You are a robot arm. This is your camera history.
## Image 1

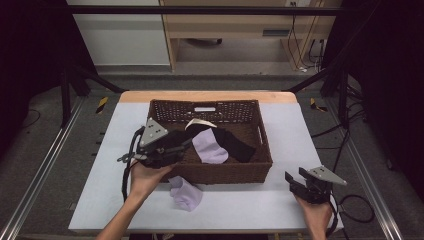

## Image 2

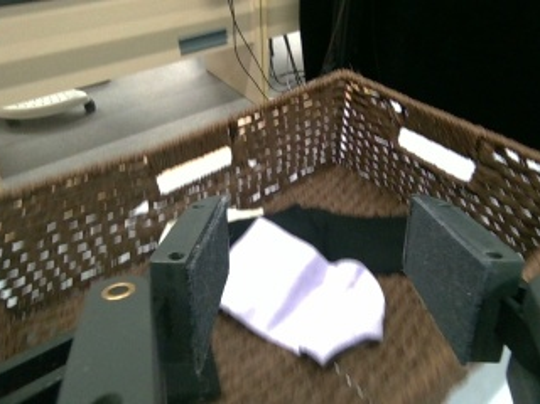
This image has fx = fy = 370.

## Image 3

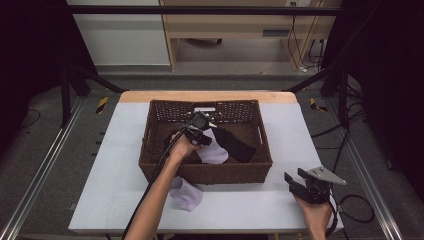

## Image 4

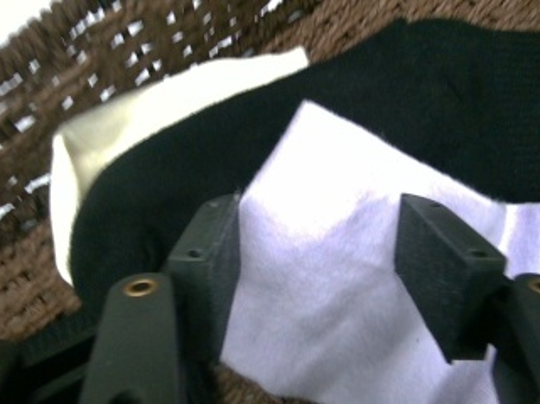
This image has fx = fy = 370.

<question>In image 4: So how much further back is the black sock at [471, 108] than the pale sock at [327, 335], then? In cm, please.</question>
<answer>3.0 cm</answer>
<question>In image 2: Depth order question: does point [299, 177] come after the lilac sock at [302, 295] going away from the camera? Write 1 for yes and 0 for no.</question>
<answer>1</answer>
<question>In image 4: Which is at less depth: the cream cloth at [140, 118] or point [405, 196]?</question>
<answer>Point [405, 196]</answer>
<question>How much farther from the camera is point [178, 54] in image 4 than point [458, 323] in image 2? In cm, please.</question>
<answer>6.5 cm</answer>
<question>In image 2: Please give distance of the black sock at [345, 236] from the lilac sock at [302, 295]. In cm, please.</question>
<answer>8.5 cm</answer>
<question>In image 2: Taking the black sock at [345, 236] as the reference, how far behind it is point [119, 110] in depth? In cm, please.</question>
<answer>149.1 cm</answer>
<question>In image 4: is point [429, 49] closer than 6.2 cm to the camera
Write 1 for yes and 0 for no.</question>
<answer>0</answer>
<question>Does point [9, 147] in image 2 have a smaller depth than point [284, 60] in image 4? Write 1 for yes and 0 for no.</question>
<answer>0</answer>
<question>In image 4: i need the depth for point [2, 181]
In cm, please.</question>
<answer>13.5 cm</answer>
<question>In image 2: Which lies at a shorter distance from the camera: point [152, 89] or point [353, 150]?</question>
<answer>Point [353, 150]</answer>
